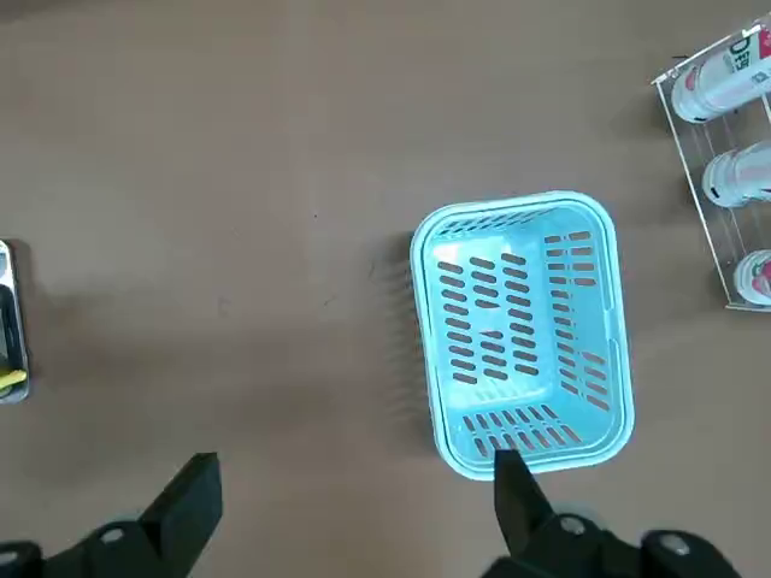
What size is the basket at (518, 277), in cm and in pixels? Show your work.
Actual span ≈ 28.2 cm
Edges: (506, 200), (542, 471)
Span in pixels = √((542 - 506)² + (471 - 200)²) = 273 px
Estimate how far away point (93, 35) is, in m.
0.57
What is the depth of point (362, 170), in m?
0.59
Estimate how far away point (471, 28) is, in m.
0.58
